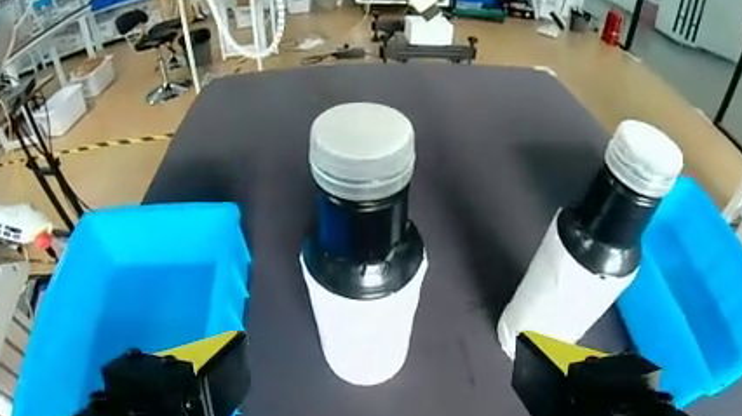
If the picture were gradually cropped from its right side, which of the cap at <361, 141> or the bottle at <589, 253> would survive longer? the cap
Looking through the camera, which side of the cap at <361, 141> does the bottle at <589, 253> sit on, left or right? right
